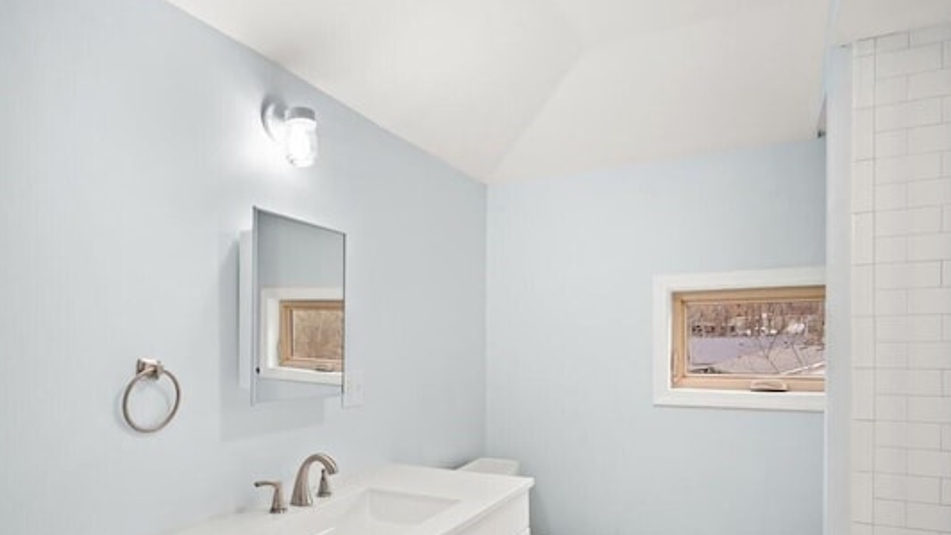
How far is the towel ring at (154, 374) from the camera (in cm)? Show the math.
Endpoints: (151, 358), (151, 434)
Physical size ≈ 18.3 cm
Apparent size = 434 - 358 = 76 px
Focal length ≈ 640 px
Depth = focal length × physical size / apparent size = 640 × 18.3 / 76 = 154.1 cm
